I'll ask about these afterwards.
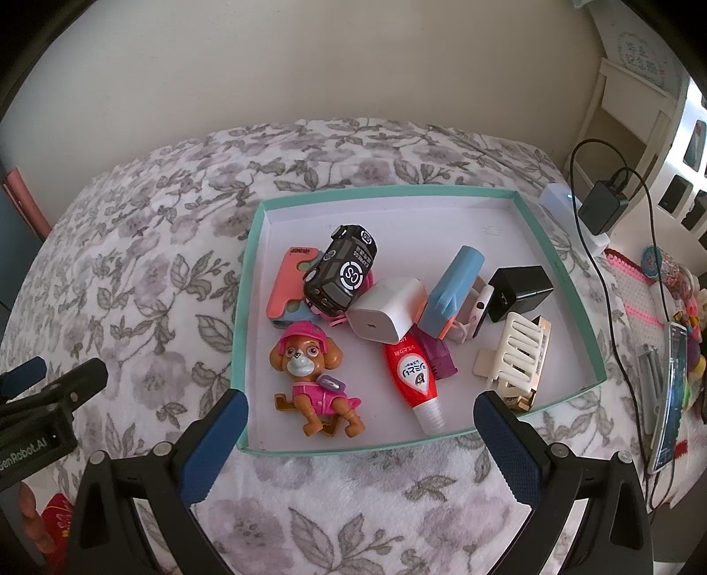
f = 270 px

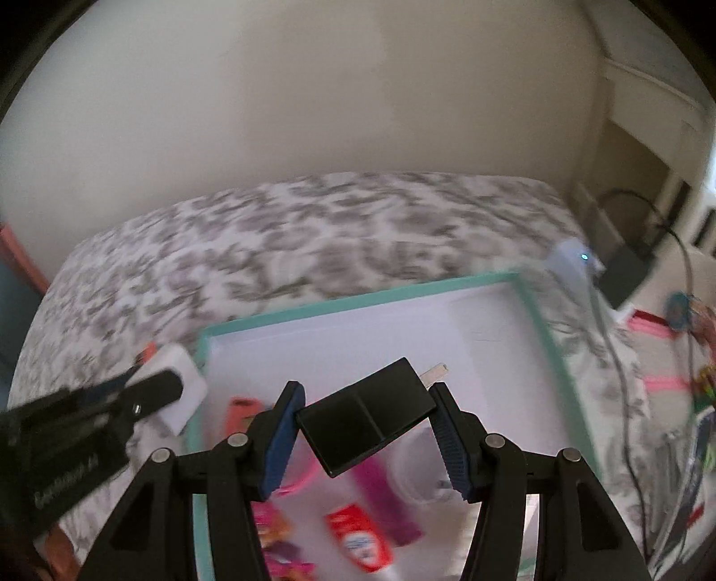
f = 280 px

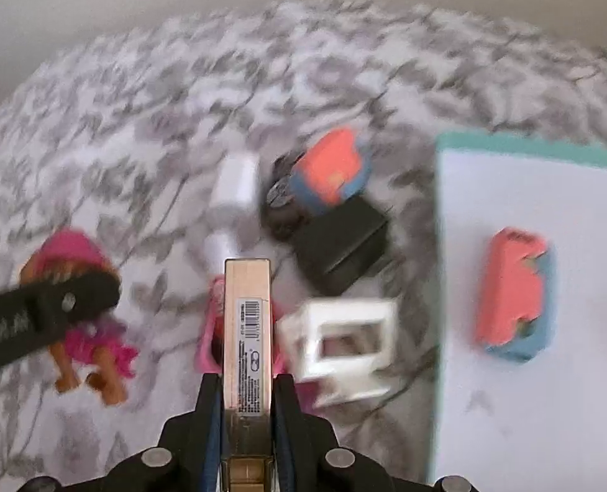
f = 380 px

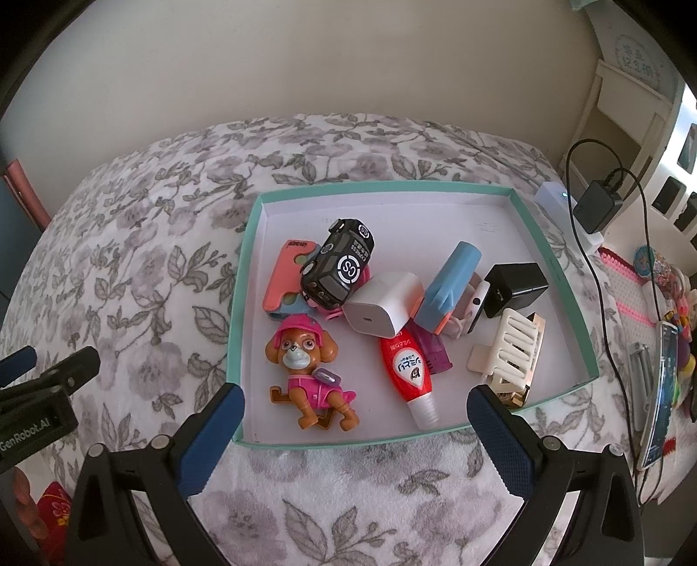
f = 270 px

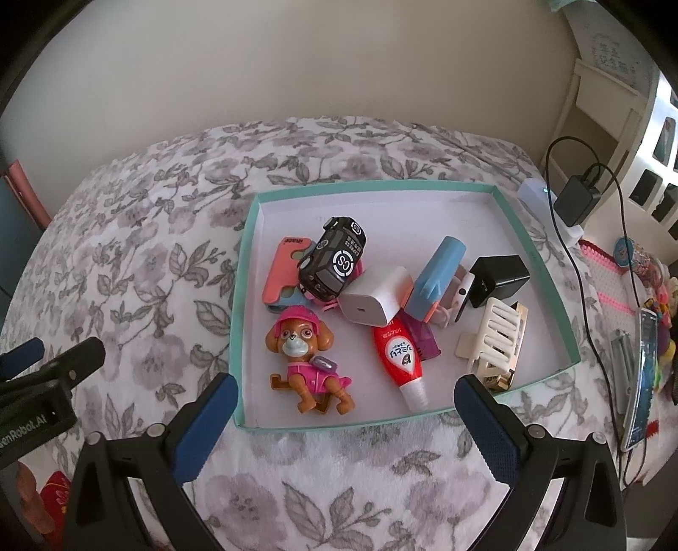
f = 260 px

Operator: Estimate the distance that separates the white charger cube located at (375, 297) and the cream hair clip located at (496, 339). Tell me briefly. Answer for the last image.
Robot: Looks like 8.9 centimeters.
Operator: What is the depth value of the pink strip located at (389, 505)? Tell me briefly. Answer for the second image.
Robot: I'd estimate 14.8 centimeters.
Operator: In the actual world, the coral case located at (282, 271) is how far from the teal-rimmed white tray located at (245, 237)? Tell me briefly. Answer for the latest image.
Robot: It comes to 5.4 centimeters.
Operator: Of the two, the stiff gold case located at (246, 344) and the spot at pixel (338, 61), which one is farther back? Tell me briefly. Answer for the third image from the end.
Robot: Farther: the spot at pixel (338, 61)
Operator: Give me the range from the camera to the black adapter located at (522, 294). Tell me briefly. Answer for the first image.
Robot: It's 17.6 centimeters away.
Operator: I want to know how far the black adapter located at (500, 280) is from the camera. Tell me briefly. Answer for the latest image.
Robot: Around 18.2 centimeters.
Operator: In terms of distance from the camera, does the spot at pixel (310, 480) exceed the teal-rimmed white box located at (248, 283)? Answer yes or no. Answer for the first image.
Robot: no
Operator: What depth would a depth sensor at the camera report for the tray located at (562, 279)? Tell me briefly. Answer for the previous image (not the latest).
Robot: I'd estimate 20.0 centimeters.
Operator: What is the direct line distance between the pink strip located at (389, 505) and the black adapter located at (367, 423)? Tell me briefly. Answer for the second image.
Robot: Roughly 10.2 centimeters.
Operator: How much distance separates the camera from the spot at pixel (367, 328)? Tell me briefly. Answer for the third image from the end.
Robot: The depth is 20.5 centimeters.
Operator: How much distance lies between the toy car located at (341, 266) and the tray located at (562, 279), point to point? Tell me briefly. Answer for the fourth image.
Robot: roughly 21.2 centimeters
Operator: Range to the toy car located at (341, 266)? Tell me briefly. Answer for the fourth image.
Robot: Maybe 16.7 centimeters.
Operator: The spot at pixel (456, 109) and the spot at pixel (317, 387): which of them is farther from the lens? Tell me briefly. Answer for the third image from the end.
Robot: It's the spot at pixel (456, 109).
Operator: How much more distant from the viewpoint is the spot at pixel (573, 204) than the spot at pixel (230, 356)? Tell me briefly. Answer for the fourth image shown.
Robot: Something like 8.2 centimeters.
